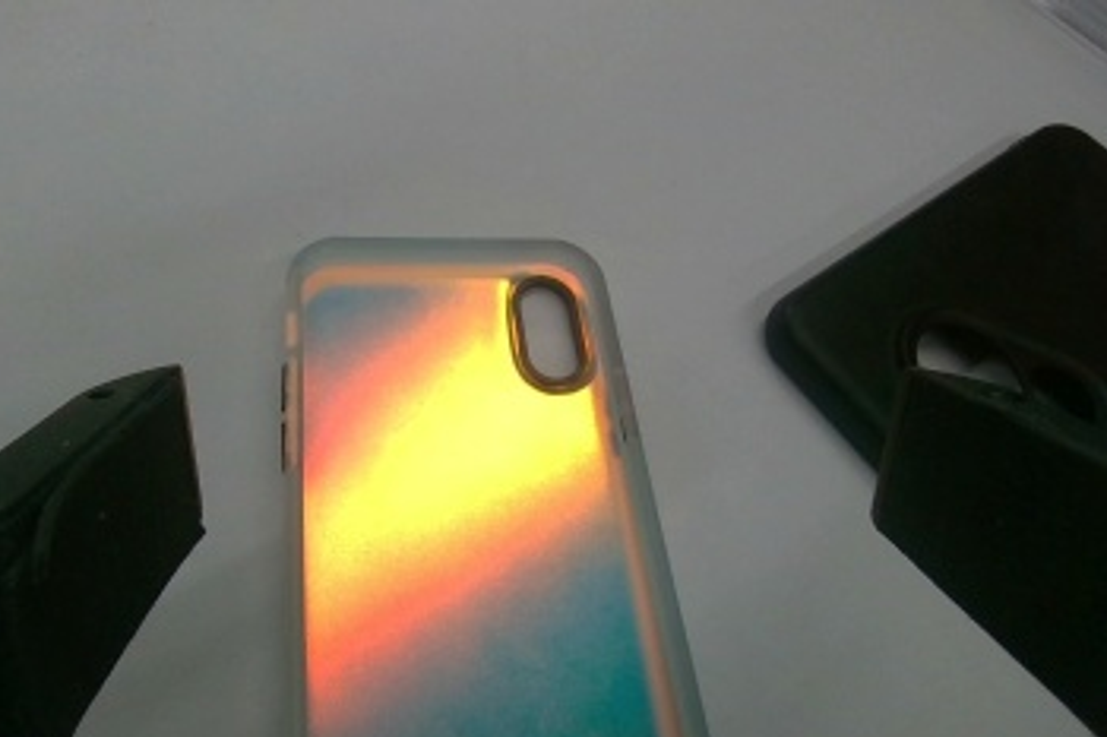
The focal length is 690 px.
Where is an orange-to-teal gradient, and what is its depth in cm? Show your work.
Location: (472, 523)
Edges: (289, 498), (653, 498)
Size in pixels = 653 − 289 = 364 px
True size ≈ 7.9 cm
Distance = focal length × true size ÷ size in pixels = 690 × 7.9 ÷ 364 = 15.0 cm
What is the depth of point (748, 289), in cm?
18.6
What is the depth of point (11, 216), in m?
0.158
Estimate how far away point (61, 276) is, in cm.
15.4
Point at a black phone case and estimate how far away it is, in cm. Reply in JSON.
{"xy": [994, 267], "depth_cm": 19.2}
